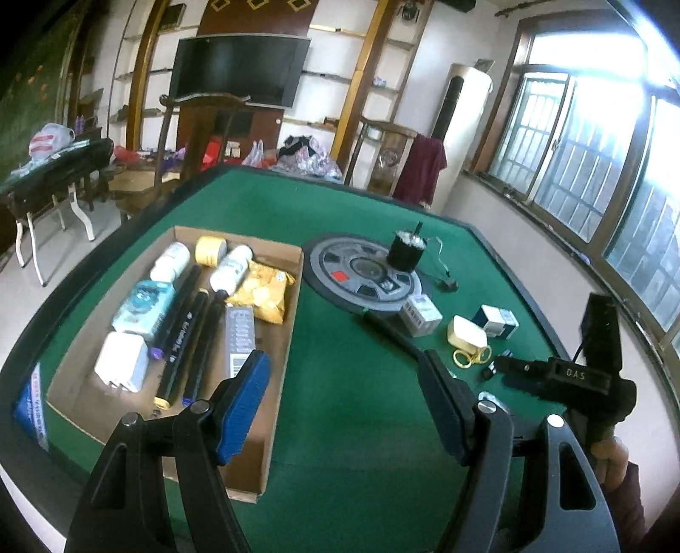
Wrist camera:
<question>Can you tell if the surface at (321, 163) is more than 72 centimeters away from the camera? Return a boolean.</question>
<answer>true</answer>
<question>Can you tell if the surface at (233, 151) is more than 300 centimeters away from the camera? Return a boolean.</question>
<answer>false</answer>
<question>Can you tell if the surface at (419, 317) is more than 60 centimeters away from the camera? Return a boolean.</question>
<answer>false</answer>
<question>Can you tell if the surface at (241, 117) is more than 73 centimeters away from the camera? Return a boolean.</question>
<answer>true</answer>
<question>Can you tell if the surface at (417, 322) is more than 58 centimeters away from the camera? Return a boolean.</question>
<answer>false</answer>
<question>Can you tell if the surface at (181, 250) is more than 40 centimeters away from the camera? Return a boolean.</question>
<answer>false</answer>
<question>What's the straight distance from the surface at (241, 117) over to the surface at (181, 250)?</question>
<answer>213.2 centimeters</answer>
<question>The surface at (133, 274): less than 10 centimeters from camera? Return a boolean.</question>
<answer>false</answer>
